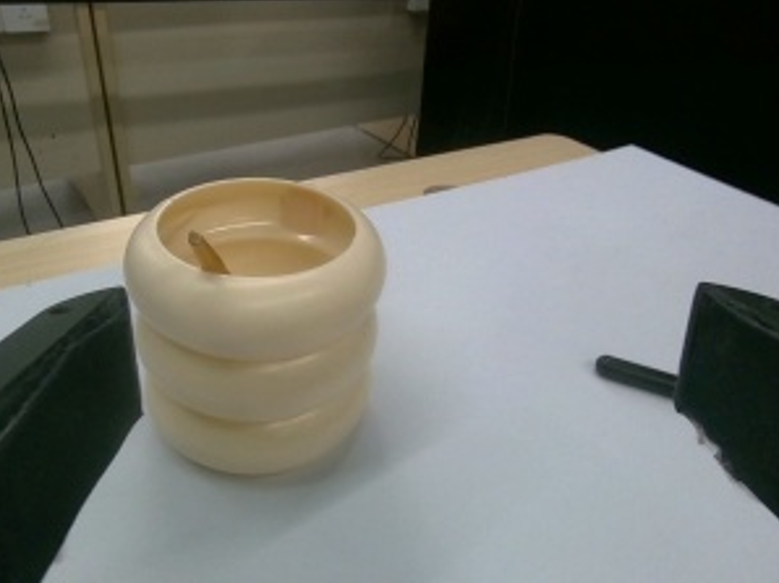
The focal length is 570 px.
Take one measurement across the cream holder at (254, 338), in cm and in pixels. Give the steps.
Real size ≈ 12.6 cm
Edge pixels: (253, 179), (253, 471)
Size in the image = 471 − 179 = 292 px
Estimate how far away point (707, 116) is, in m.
1.057
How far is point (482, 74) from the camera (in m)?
1.461
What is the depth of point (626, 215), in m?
0.482
